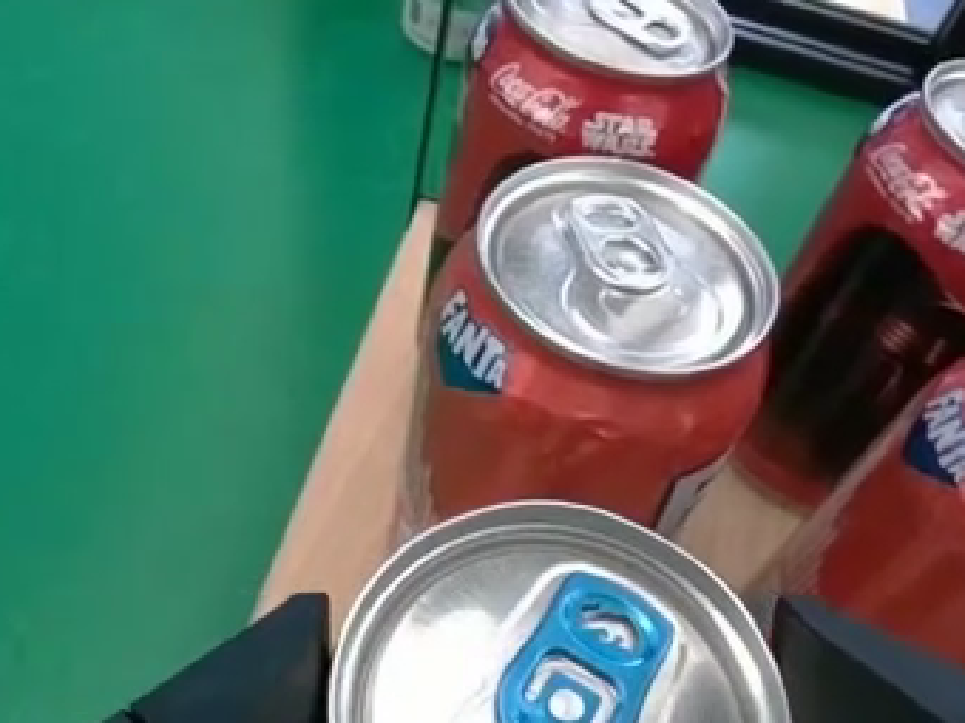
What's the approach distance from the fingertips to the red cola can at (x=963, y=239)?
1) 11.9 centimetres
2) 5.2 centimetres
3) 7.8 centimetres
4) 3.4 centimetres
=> 1)
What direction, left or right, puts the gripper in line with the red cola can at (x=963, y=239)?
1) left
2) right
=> 2)
